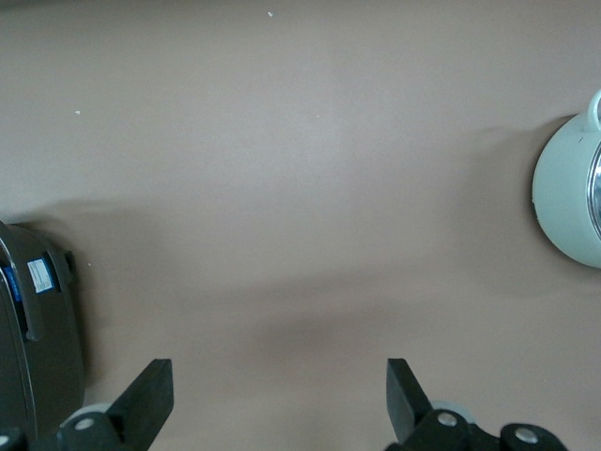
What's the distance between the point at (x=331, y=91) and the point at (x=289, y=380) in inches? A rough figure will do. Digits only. 19
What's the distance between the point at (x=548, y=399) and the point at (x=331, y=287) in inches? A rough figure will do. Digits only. 16
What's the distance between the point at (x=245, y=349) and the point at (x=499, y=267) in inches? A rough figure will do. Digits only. 17
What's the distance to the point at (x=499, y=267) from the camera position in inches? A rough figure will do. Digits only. 23
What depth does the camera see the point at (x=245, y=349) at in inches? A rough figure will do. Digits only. 24
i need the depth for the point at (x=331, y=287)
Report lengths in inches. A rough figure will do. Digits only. 23
